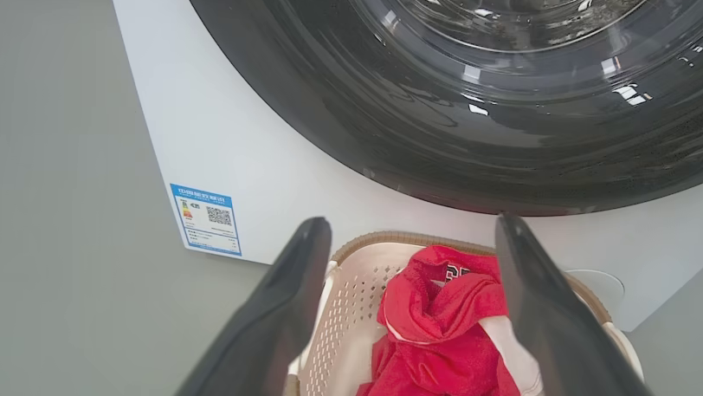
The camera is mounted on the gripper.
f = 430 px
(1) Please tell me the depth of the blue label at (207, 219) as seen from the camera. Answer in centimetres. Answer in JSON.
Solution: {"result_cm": 53.7}
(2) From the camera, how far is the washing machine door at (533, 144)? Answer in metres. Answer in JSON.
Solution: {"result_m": 0.315}
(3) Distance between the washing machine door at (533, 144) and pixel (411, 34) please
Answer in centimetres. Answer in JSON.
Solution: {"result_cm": 13.0}
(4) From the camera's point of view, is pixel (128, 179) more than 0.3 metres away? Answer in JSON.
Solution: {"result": true}
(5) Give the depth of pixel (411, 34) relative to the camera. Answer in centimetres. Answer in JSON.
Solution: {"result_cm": 31.9}
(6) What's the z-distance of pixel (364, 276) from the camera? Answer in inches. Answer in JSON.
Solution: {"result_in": 18.8}
